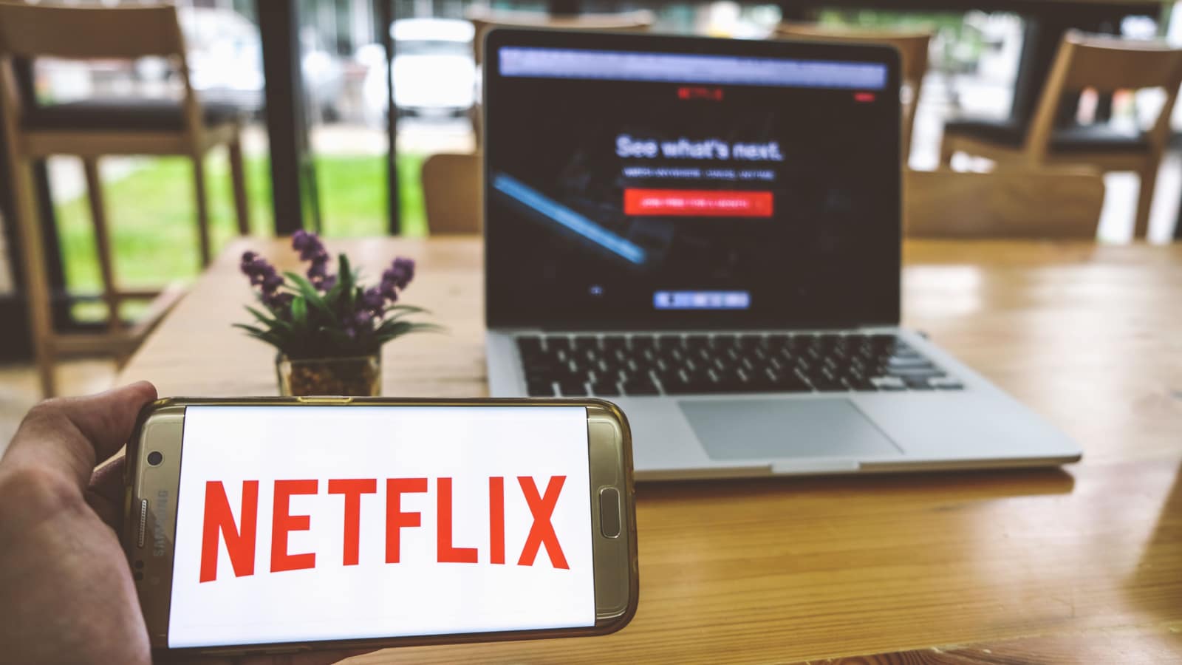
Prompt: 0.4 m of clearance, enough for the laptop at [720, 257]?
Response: yep

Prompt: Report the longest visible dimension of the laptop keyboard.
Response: ~0.246 m

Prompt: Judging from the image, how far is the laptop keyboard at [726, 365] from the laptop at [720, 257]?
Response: ~0.092 m

